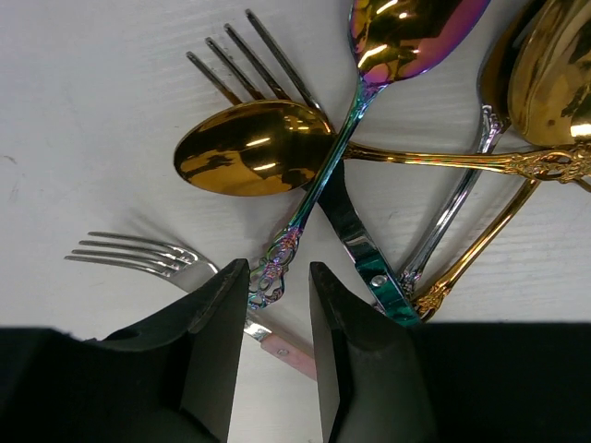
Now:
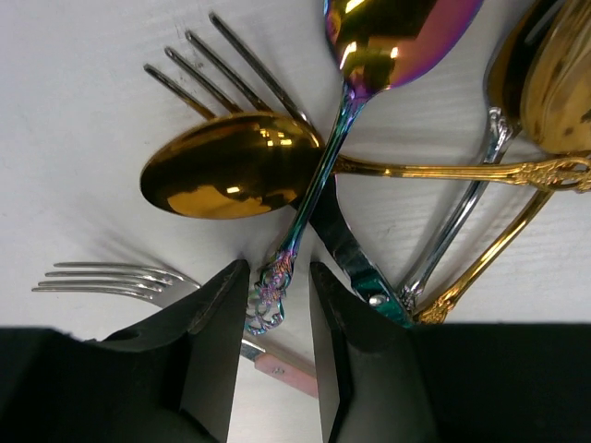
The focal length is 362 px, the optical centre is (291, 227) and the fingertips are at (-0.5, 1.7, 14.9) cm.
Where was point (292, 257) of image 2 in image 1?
[298, 234]
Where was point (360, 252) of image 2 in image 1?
[364, 235]
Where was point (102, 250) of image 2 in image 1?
[127, 227]
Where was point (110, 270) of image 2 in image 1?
[134, 245]
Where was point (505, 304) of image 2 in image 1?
[498, 292]
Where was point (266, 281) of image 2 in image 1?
[271, 256]
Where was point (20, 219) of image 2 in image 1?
[58, 193]
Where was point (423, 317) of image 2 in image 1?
[421, 301]
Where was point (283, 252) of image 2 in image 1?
[291, 229]
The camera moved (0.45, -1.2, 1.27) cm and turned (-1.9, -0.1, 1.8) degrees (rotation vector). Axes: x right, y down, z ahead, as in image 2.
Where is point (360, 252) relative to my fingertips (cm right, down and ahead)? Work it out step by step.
Same point in image 1: (364, 235)
Lens distortion: small
With the camera's turn undone = (364, 235) rotated by (1.9, 0.1, -1.8) degrees = (365, 221)
Parallax in y = 221 - 252 = -31 px
Pixels from centre = 221 - 227 = -6 px
Depth = (focal length × move down - pixels from centre × move ahead) / parallax = (362 × (-1.2) - (-6) × 1.27) / (-31) = (-434.4 - (-7.62)) / (-31) = -426.78 / (-31) = 13.8 cm
Right of the camera = (x - centre x) × depth / focal length = (360 - 291) × 13.8 / 362 = 2.6 cm
Down from the camera = (y - centre y) × depth / focal length = (252 - 227) × 13.8 / 362 = 1.0 cm
From the fingertips = (right, down, depth) - fingertips = (2.6, 1.0, 13.8) - (-0.5, 1.7, 14.9) = (3.1, -0.7, -1.1) cm
Between the fingers? maybe
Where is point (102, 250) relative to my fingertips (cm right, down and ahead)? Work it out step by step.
Same point in image 1: (127, 227)
Lens distortion: small
With the camera's turn undone = (127, 227) rotated by (1.9, 0.1, -1.8) degrees = (128, 220)
Parallax in y = 220 - 250 = -30 px
Pixels from centre = 220 - 227 = -7 px
Depth = (focal length × move down - pixels from centre × move ahead) / parallax = (362 × (-1.2) - (-7) × 1.27) / (-30) = (-434.4 - (-8.89)) / (-30) = -425.51 / (-30) = 14.2 cm
Right of the camera = (x - centre x) × depth / focal length = (102 - 291) × 14.2 / 362 = -7.4 cm
Down from the camera = (y - centre y) × depth / focal length = (250 - 227) × 14.2 / 362 = 0.9 cm
From the fingertips = (right, down, depth) - fingertips = (-7.4, 0.9, 14.2) - (-0.5, 1.7, 14.9) = (-6.9, -0.8, -0.7) cm
Between the fingers? no
